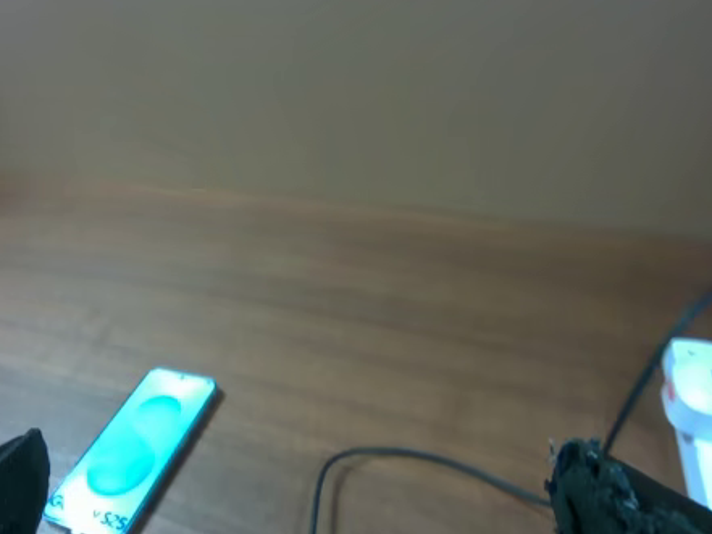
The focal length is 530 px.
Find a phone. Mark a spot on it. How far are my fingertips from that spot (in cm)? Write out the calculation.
Where the fingertips would meet: at (300, 463), depth: about 9.5 cm
Phone: at (100, 499), depth: about 35.9 cm
Forward = object depth - fingertip depth = 35.9 - 9.5 = 26.4 cm
Right of the fingertips: about -13.8 cm
Down from the fingertips: about 12.3 cm
Straight-line distance = sqrt(forward^2 + right^2 + down^2) = sqrt(26.4^2 + (-13.8)^2 + 12.3^2) = 32.2 cm
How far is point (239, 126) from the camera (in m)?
0.70
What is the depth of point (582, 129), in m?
0.56
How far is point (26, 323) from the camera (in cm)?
54.2
